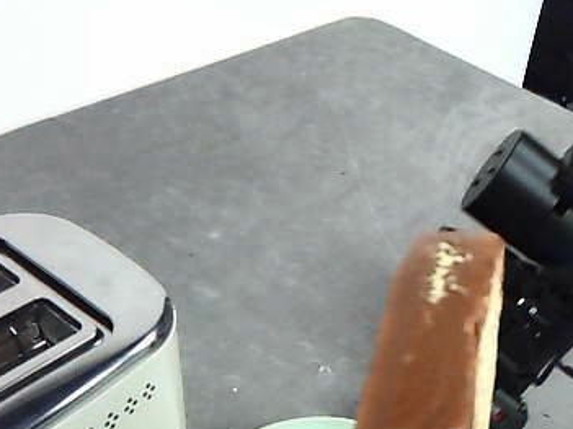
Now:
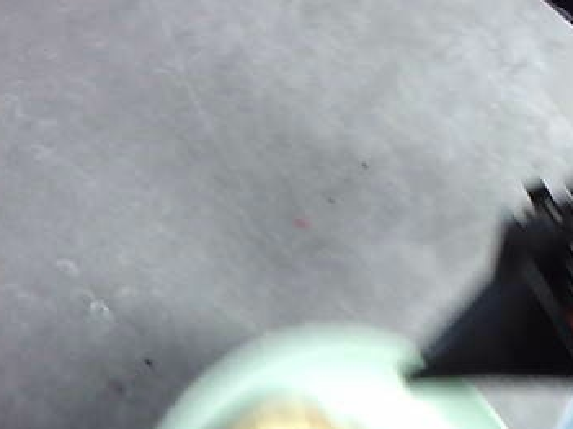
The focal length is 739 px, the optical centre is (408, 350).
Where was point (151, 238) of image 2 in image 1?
[358, 328]
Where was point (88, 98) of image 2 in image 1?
[320, 250]
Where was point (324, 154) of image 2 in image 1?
hidden
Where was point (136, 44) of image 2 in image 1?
[351, 217]
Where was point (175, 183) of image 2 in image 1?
[375, 295]
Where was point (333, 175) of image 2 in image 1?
hidden
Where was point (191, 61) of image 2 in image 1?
[387, 223]
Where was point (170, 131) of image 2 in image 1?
[372, 265]
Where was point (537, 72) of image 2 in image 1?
out of view
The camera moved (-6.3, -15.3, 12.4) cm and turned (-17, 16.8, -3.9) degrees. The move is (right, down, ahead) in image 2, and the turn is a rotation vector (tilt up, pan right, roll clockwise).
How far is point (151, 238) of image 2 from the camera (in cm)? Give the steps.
In image 1: (358, 328)
Lens distortion: small
With the camera's turn undone = (358, 328) rotated by (17, -16.8, 3.9) degrees = (128, 77)
Disparity in y = 77 - 238 = -161 px
Pixels from centre = 77 - 350 = -273 px
Depth = (focal length * move down - pixels from centre * move ahead) / disparity = (739 * (-15.3) - (-273) * 12.4) / (-161) = (-11306.7 - (-3385.2)) / (-161) = -7921.5 / (-161) = 49.2 cm
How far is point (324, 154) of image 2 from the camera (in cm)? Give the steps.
In image 1: hidden, so can't triangulate
Estimated depth ~ 59.2 cm
